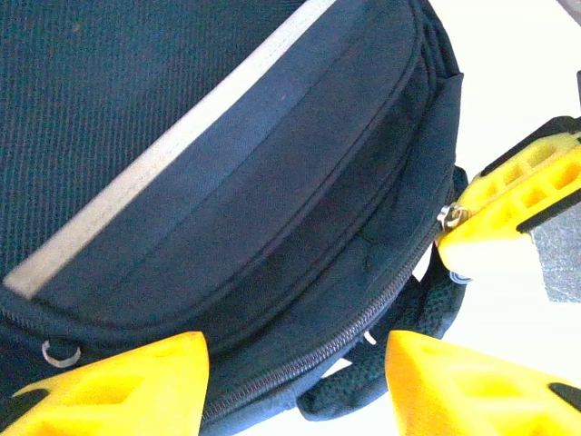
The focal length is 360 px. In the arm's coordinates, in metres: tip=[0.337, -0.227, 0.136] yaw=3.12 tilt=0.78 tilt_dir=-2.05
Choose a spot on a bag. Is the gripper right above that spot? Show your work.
Bag: at (227, 168)
Where the gripper would land: (241, 334)
Gap right in the picture ≈ -0.010 m
Gap up in the picture ≈ 0.064 m
Picture right, in the arm's axes = (cos(yaw), sin(yaw)) = (cos(3.12), sin(3.12)) = (-1.000, 0.022)
Picture up, in the arm's axes = (-sin(yaw), cos(yaw)) = (-0.022, -1.000)
Move = gap right · picture right + gap up · picture up = -0.010 · (-1.000, 0.022) + 0.064 · (-0.022, -1.000) = (0.009, -0.064) m
New position = tip + move = (0.337, -0.227) + (0.009, -0.064) = (0.346, -0.291) m
Length of the move = √(0.009² + (-0.064)²) = 0.065 m
Lined up (within 0.02 m)? 0.065 ≥ 0.02, so no
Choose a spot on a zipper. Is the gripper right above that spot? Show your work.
Zipper: at (270, 379)
Where the gripper would land: (241, 334)
Gap right in the picture ≈ 0.004 m
Gap up in the picture ≈ -0.014 m
Picture right, in the arm's axes = (cos(yaw), sin(yaw)) = (cos(3.12), sin(3.12)) = (-1.000, 0.022)
Picture up, in the arm's axes = (-sin(yaw), cos(yaw)) = (-0.022, -1.000)
Move = gap right · picture right + gap up · picture up = 0.004 · (-1.000, 0.022) + (-0.014) · (-0.022, -1.000) = (-0.004, 0.014) m
New position = tip + move = (0.337, -0.227) + (-0.004, 0.014) = (0.333, -0.213) m
Length of the move = √((-0.004)² + 0.014²) = 0.015 m
Lined up (within 0.02 m)? 0.015 < 0.02, so yes
